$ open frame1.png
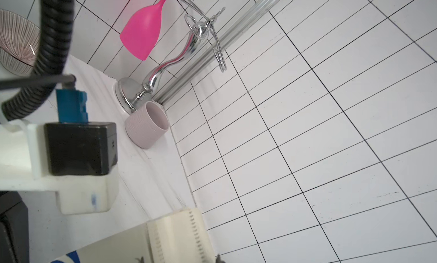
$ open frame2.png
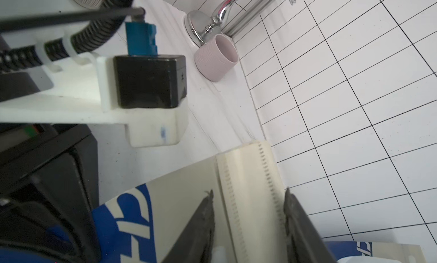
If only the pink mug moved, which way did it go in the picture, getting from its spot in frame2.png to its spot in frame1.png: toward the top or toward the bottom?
toward the bottom

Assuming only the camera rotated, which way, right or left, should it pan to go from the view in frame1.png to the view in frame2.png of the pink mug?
left

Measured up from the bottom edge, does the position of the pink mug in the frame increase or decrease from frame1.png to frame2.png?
increase

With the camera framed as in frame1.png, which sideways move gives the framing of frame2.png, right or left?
left

